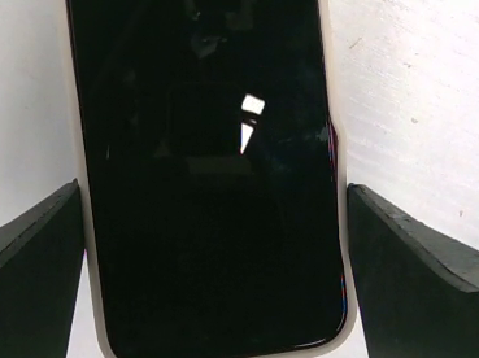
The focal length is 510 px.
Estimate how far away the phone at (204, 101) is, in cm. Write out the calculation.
Real size: about 7.2 cm
Opposite edges: (74, 117), (331, 87)
Apparent size = sqrt((331 - 74)^2 + (117 - 87)^2) = 259 px
Distance from the camera = focal length * real size / apparent size = 510 * 7.2 / 259 = 14.2 cm
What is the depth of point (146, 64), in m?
0.140
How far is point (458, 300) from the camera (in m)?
0.076
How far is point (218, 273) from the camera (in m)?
0.147
